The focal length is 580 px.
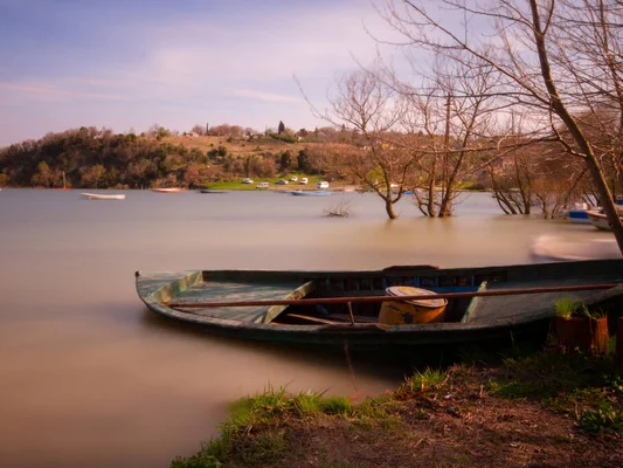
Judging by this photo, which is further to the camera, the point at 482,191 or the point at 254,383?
the point at 482,191

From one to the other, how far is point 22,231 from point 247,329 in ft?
80.0

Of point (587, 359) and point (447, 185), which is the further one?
point (447, 185)

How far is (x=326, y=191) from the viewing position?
67.0 metres

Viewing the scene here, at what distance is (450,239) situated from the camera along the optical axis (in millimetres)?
23067

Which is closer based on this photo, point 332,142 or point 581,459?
point 581,459

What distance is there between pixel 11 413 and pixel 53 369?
1.51 m

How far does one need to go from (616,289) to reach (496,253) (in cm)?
1326

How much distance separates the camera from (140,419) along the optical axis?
601 cm

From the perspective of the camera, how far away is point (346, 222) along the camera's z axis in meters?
32.1

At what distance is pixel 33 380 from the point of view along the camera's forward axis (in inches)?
285

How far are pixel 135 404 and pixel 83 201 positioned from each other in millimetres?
56929

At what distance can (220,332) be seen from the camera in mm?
7761

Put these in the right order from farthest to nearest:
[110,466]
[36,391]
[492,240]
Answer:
[492,240] → [36,391] → [110,466]

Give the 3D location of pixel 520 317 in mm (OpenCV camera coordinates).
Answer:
(2203, 880, 6125)

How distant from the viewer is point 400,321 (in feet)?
23.7

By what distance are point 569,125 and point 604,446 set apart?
550cm

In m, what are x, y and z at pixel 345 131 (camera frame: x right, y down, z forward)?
(1.54, -4.65, 26.31)

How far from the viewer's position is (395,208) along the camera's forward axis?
151ft

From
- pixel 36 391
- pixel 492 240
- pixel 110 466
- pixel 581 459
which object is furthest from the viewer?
pixel 492 240

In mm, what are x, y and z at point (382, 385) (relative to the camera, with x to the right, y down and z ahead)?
(785, 1667, 6378)

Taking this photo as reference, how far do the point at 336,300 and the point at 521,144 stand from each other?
3507mm

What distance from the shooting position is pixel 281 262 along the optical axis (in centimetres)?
1738
